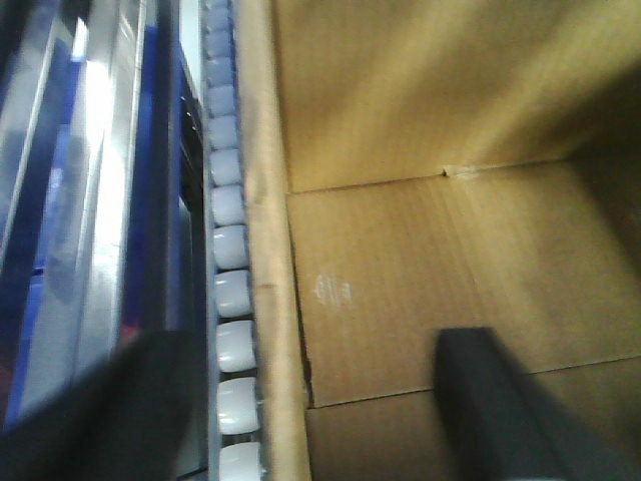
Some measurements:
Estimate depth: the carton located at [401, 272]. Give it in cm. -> 31.4
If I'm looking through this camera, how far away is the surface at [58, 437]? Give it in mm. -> 73
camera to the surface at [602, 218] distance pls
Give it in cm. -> 33.2
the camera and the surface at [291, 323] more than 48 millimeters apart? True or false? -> true
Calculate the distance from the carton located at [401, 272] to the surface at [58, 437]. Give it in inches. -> 10.2
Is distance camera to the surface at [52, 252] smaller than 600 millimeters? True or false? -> true
